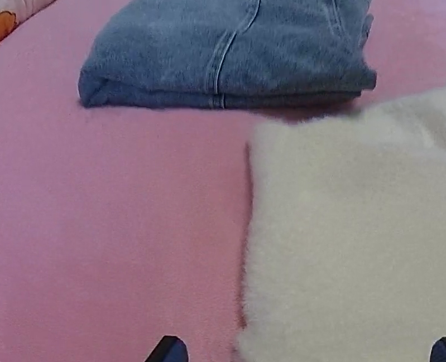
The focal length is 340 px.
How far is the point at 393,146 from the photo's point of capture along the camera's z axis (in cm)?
24.4

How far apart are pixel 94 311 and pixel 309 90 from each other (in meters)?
0.227

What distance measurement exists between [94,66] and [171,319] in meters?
0.241

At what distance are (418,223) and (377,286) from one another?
0.188ft

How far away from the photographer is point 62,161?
279 millimetres

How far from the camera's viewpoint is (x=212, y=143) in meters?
0.274

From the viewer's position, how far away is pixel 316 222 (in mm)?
207

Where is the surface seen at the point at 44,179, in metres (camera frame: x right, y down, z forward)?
(-0.154, -0.009, 0.268)

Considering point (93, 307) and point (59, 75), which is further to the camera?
point (59, 75)

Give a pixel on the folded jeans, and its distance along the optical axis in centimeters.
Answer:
(235, 40), 30.5 centimeters

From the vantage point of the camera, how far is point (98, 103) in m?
0.323

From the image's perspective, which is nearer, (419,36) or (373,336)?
(373,336)

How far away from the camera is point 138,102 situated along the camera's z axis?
12.43 inches

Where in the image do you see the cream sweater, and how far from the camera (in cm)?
(419, 263), 18.2 cm

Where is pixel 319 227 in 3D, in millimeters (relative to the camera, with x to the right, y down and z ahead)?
(59, 28, 205)

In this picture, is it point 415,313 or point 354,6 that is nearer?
point 415,313

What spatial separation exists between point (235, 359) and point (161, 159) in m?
0.160

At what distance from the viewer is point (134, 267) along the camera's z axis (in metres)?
0.209

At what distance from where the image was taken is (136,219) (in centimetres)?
23.2

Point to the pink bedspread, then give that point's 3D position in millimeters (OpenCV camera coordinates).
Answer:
[56, 235], at (-124, 33, 231)
